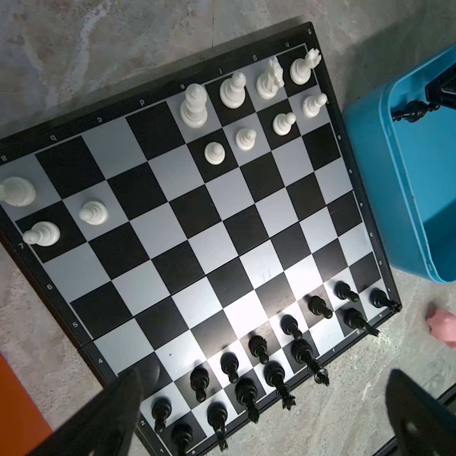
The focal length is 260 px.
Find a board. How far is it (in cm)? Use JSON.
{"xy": [216, 247], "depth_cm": 21.6}
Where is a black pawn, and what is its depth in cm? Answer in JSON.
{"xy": [228, 361], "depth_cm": 22.6}
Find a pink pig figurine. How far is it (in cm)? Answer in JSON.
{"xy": [448, 331], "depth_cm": 30.3}
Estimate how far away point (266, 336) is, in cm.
23.9
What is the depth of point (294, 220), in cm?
23.5
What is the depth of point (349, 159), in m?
0.244
